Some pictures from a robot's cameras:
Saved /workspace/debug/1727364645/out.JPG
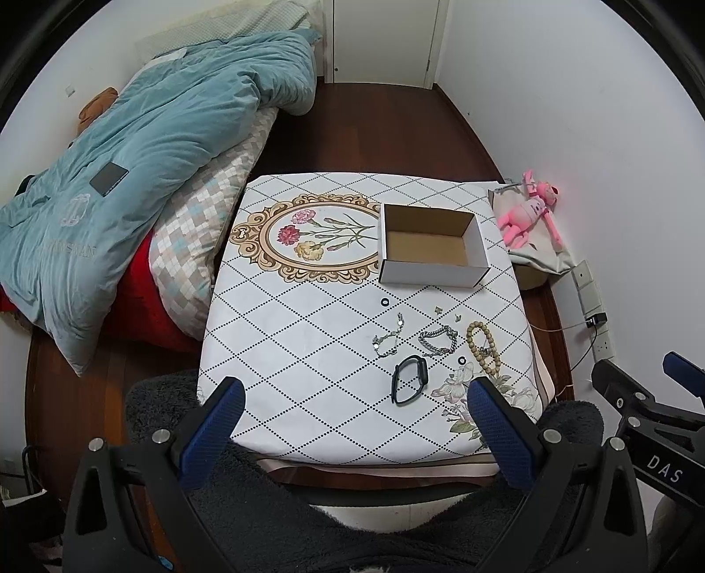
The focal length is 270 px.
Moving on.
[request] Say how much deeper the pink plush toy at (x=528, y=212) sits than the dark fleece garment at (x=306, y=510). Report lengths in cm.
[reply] roughly 53.1 cm
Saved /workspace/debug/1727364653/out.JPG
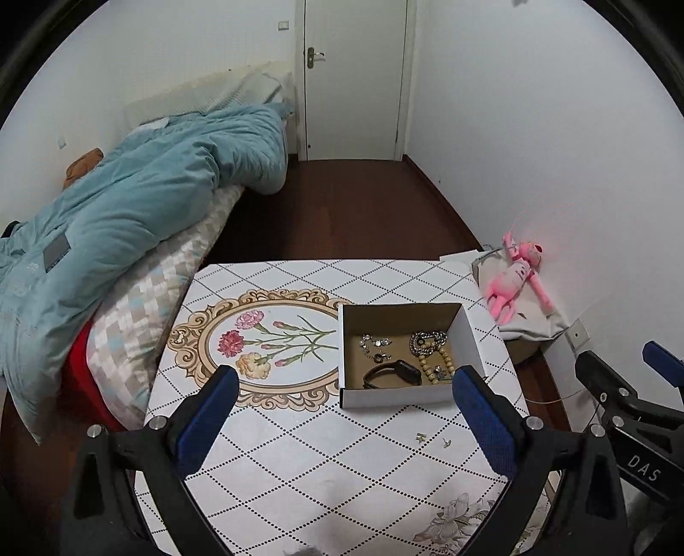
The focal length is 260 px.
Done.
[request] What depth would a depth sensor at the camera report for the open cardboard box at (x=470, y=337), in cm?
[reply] roughly 31.7 cm
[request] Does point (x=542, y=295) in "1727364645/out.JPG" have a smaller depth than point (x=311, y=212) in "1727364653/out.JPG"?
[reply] yes
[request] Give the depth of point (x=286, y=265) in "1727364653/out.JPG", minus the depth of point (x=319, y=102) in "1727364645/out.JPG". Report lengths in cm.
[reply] -106.6 cm
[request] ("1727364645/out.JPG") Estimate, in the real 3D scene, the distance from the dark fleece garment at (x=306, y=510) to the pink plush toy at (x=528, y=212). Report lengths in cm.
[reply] roughly 107.4 cm
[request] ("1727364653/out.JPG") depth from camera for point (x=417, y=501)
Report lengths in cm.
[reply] roughly 22.6 cm
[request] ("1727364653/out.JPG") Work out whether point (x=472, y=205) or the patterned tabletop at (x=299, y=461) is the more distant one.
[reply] point (x=472, y=205)
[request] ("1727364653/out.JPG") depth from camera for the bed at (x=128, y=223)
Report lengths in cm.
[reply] roughly 36.8 cm
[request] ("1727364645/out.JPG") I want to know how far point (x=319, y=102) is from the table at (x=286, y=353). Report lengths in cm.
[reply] roughly 190.7 cm
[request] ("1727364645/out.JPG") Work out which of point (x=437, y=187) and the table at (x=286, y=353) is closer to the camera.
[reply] the table at (x=286, y=353)
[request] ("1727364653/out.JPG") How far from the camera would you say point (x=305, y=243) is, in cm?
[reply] roughly 126.3 cm
